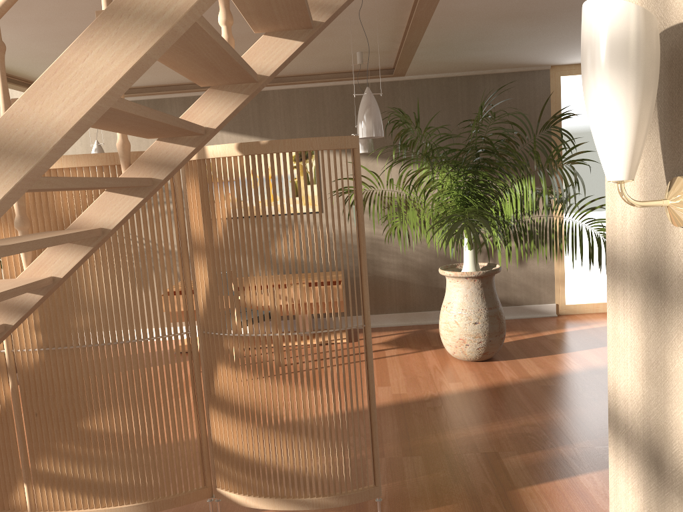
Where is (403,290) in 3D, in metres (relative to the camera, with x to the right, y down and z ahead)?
(0.62, 0.34, 5.87)

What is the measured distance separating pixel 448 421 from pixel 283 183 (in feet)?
9.96

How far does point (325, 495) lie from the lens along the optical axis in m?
2.51

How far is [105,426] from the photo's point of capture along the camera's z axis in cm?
249

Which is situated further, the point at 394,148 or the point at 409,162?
the point at 409,162

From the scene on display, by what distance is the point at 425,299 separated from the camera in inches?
231

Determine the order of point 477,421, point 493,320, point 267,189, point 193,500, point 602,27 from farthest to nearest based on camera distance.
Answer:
point 493,320, point 477,421, point 193,500, point 267,189, point 602,27

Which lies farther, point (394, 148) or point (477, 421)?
point (394, 148)

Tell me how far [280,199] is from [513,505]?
1680 millimetres

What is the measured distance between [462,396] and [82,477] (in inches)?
92.9

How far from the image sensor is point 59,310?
95.3 inches

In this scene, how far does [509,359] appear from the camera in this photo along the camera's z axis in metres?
4.61

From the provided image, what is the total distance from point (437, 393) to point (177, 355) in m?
2.05

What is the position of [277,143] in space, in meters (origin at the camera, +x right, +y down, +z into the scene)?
(-0.25, -0.44, 2.30)

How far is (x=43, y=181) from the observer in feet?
4.65

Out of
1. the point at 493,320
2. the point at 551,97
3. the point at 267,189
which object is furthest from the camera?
the point at 551,97

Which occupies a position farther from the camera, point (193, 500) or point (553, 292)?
point (553, 292)

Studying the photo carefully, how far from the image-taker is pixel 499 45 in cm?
447

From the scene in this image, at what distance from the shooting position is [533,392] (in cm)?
390

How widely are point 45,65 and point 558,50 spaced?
4.02 metres

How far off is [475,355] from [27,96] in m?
3.83

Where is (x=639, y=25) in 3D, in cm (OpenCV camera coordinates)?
(43, -33, 85)

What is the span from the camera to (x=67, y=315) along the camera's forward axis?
95.6 inches
